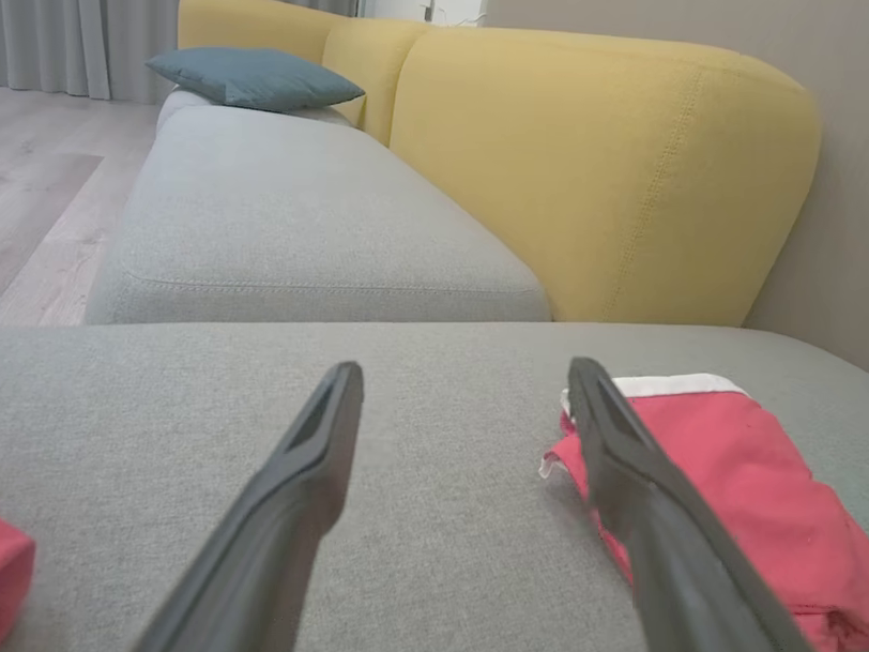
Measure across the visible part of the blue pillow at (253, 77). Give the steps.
Real size: about 65.9 cm
Opposite edges: (146, 64), (363, 91)
Apparent size = sqrt((363 - 146)^2 + (91 - 64)^2) = 219 px
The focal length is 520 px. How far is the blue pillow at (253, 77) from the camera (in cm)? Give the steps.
Distance = focal length * real size / apparent size = 520 * 65.9 / 219 = 156.5 cm
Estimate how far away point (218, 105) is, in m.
1.437
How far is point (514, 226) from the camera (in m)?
0.897
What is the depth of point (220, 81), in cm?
141.7
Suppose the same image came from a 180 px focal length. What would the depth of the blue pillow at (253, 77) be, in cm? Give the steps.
Distance = focal length * real size / apparent size = 180 * 65.9 / 219 = 54.2 cm
